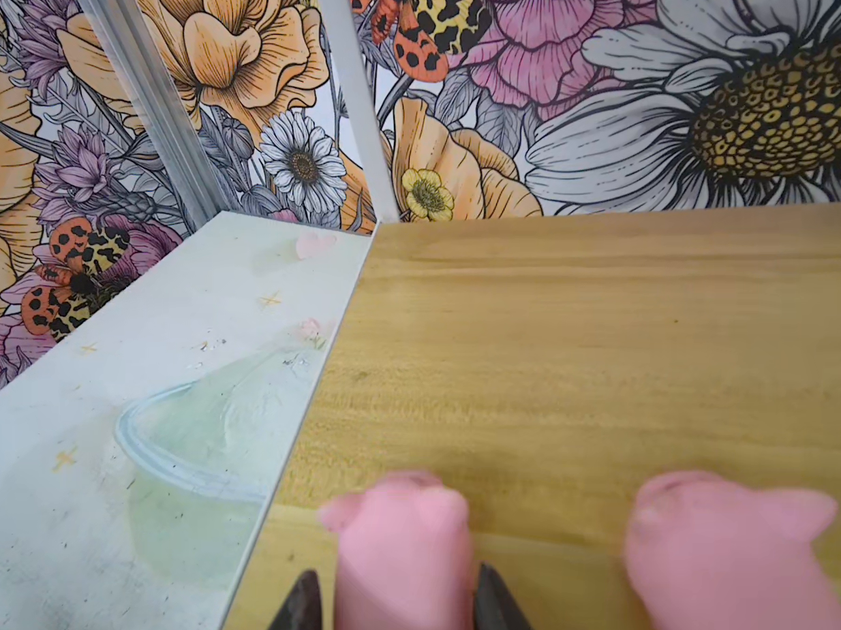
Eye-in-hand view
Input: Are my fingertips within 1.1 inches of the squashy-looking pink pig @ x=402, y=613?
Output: Yes.
